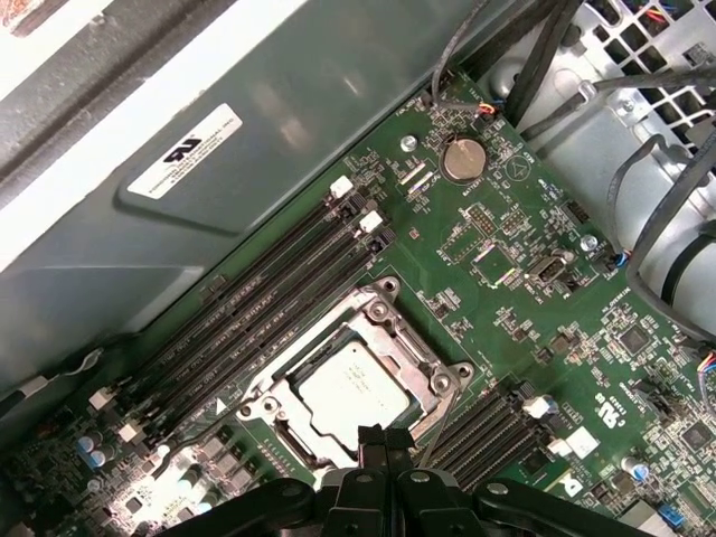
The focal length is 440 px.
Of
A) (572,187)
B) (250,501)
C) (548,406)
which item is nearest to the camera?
(250,501)

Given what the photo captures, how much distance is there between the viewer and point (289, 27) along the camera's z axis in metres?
0.091

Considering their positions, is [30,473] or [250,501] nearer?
[250,501]

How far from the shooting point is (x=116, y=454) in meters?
0.219

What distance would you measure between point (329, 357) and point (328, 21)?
0.147 metres

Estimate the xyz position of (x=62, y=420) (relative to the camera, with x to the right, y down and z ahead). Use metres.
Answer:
(-0.148, 0.073, 0.218)

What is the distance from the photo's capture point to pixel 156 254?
15.1 centimetres

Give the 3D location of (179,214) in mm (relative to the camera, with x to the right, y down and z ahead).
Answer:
(-55, -19, 135)

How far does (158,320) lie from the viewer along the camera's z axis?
8.59 inches

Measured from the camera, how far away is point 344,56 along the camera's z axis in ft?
0.412

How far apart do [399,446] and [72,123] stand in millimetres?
117

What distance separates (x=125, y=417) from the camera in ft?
0.667

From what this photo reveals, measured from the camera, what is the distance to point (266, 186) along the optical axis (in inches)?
7.00

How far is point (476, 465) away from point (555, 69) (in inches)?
8.20

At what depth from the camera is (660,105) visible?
8.48 inches

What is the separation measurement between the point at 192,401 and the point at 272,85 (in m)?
0.166

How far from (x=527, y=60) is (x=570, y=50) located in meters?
0.027

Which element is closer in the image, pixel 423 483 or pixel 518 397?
pixel 423 483

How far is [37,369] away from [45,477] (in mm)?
88

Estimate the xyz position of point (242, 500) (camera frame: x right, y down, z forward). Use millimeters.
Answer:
(-26, 51, 99)

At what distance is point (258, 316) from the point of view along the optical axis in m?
0.216

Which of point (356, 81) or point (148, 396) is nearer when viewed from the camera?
point (356, 81)

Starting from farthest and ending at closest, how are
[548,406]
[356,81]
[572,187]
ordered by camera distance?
[572,187], [548,406], [356,81]
